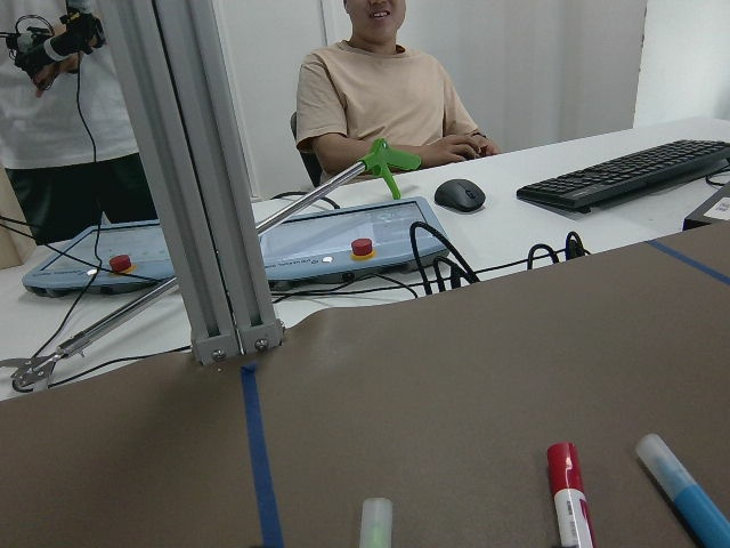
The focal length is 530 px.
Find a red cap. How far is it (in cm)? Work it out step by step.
Pixel: (564, 465)
Endpoints: (548, 469), (579, 466)
Size in pixels = √((579 - 548)² + (469 - 466)²) = 31 px
Actual size ≈ 1.6 cm
Distance from the camera = focal length × actual size / size in pixels = 530 × 1.6 / 31 = 27.4 cm
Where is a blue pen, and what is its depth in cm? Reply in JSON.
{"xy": [711, 525], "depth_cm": 24.0}
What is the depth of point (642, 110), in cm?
195.0
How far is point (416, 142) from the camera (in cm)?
153.4
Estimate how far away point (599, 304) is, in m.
0.433
